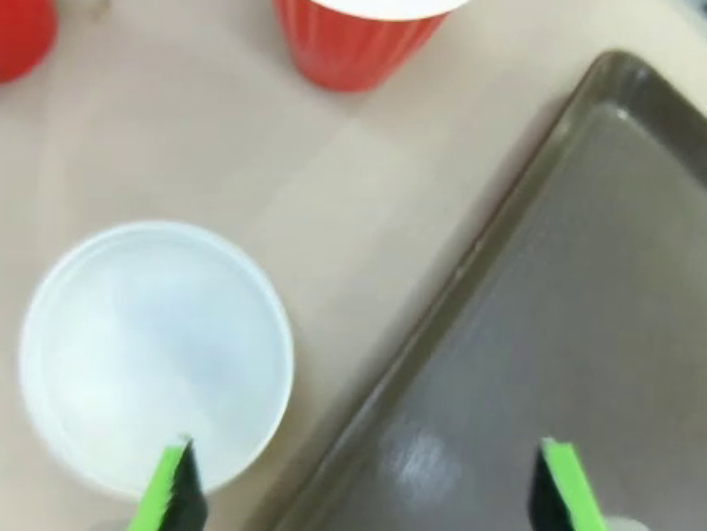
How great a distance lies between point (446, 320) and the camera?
28.8cm

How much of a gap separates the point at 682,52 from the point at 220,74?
0.286 metres

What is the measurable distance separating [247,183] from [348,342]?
9.1 cm

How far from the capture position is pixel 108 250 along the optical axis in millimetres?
246

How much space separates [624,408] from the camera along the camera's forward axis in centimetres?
29.7

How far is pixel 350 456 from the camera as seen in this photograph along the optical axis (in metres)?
0.277

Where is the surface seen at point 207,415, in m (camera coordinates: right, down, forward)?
(-0.070, 0.071, 0.275)

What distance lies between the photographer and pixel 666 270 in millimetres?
309

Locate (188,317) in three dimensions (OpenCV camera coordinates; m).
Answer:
(-0.078, 0.024, 0.279)

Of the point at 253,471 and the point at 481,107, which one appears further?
the point at 481,107

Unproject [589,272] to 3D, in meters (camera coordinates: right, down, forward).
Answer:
(0.125, 0.003, 0.303)

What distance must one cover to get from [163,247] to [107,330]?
56mm

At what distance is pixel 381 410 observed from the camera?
28.2 centimetres

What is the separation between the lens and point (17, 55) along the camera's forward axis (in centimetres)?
26.1

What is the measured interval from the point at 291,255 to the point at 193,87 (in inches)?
3.98

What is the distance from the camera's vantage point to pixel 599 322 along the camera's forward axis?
0.300 m

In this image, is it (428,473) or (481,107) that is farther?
(481,107)

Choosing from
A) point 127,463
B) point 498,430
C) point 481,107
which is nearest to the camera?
point 127,463

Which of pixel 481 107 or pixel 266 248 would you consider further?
pixel 481 107

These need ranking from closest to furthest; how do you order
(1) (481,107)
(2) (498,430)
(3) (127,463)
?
1. (3) (127,463)
2. (2) (498,430)
3. (1) (481,107)

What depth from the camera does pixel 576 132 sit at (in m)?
0.311

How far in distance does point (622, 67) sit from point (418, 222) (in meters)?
0.147

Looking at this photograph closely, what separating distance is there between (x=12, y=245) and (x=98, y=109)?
83 millimetres
